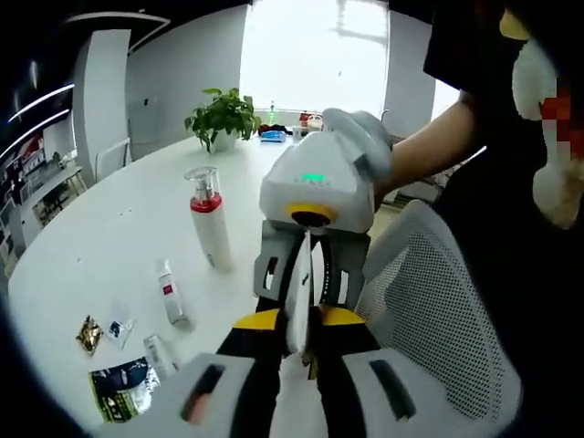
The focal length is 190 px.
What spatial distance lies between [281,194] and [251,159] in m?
0.756

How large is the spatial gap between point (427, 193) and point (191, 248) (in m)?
2.797

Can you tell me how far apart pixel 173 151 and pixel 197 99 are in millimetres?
1787

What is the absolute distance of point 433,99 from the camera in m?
1.585

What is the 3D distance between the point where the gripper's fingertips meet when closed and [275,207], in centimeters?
5.9

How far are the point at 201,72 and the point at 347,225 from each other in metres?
2.928

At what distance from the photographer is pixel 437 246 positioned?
19.2cm

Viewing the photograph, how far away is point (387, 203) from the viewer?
2.259m

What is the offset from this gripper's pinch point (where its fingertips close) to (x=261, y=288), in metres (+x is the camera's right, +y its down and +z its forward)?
(-0.025, 0.005, 0.021)

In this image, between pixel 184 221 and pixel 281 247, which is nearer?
pixel 281 247

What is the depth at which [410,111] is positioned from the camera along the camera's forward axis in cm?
176.2

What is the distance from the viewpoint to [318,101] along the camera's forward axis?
2006 mm

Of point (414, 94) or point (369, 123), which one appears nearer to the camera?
point (369, 123)

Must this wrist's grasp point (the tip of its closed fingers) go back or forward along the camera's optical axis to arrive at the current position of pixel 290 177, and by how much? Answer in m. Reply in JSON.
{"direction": "back", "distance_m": 0.026}

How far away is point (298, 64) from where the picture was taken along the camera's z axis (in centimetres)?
176.2

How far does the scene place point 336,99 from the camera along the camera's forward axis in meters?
1.954

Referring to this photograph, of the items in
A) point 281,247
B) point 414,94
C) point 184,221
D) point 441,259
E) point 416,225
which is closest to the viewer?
point 281,247

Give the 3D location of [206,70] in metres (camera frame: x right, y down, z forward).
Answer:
(-1.193, -1.983, 1.798)

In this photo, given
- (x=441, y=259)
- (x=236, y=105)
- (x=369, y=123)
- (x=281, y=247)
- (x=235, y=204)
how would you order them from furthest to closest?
(x=236, y=105), (x=235, y=204), (x=441, y=259), (x=281, y=247), (x=369, y=123)

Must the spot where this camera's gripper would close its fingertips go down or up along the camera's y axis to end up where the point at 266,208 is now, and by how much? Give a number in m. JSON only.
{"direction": "up", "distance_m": 0.057}

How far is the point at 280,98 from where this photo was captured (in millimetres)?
2037

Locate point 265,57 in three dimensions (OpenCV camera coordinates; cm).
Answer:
(-36.8, -199.4, 173.0)

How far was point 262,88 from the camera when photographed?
1.984 m

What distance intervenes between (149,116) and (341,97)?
9.730 ft

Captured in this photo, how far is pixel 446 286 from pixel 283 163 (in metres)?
0.218

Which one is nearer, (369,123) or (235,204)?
(369,123)

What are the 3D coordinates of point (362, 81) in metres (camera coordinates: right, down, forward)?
(0.797, -1.637, 1.770)
